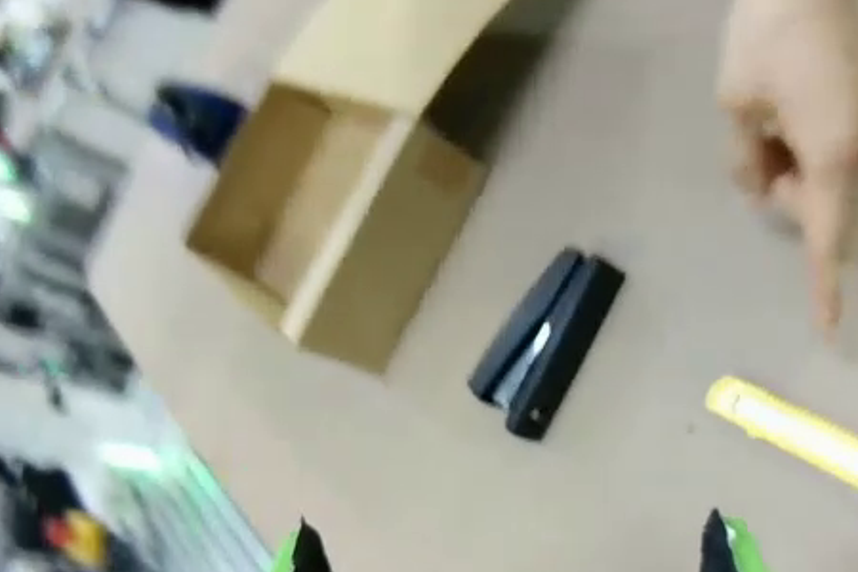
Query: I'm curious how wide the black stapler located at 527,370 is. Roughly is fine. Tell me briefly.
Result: Measured across, the black stapler located at 527,370 comes to 5 centimetres.
